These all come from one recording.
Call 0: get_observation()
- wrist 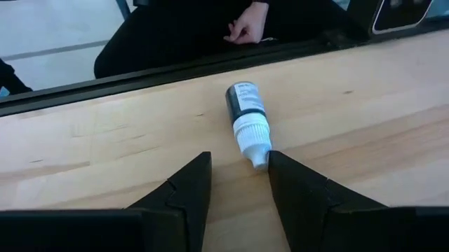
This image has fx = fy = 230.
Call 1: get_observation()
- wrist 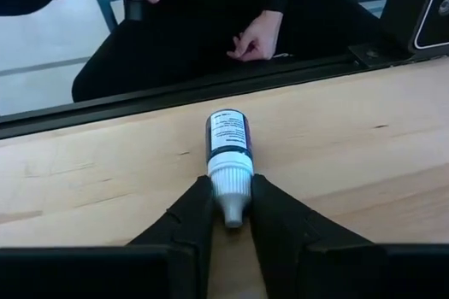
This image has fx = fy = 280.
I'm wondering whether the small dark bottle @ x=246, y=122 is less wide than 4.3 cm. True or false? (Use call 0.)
true
